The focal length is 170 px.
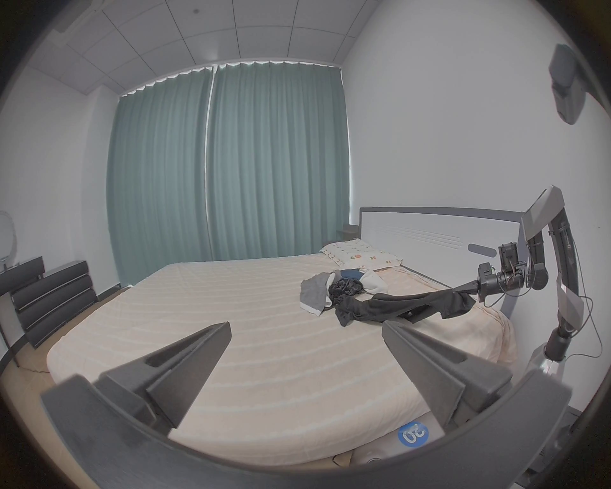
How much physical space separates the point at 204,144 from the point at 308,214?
4.852ft

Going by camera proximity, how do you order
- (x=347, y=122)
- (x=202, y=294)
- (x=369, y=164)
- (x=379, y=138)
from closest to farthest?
(x=202, y=294), (x=379, y=138), (x=369, y=164), (x=347, y=122)

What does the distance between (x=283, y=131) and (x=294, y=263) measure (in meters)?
1.503

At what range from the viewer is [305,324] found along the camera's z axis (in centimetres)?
61.7

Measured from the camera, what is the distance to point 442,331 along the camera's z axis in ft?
1.520

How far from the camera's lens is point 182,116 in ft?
4.549

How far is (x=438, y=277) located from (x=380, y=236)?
0.651 metres

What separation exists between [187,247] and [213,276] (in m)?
0.975

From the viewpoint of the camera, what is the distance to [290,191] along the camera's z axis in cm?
183.2

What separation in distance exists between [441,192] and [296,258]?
1.248 metres

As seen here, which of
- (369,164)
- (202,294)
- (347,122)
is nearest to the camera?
(202,294)

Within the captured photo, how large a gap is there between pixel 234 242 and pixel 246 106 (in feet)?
5.353

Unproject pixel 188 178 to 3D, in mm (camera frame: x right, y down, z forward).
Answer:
(-1340, -759, 1578)

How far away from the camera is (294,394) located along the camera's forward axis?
327 millimetres

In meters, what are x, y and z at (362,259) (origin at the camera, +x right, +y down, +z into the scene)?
(0.406, 0.106, 1.129)

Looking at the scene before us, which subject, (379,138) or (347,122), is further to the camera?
(347,122)

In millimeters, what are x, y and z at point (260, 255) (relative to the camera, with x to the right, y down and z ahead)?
(-524, 124, 1909)

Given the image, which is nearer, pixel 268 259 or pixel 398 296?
pixel 398 296

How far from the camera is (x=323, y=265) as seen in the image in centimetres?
131.7

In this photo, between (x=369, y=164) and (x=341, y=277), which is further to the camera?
(x=369, y=164)

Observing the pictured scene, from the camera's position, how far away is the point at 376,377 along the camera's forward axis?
353mm

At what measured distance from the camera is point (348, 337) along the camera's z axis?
1.746 ft

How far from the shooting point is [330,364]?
16.62 inches
